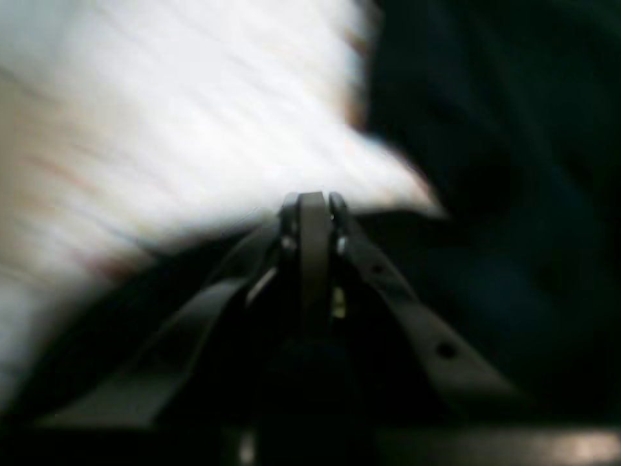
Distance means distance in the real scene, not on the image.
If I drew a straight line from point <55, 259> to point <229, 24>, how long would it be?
192 mm.
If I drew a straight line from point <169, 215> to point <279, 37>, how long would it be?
142 mm.
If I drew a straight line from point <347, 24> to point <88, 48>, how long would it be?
175 mm.
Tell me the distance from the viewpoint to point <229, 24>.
241 mm.
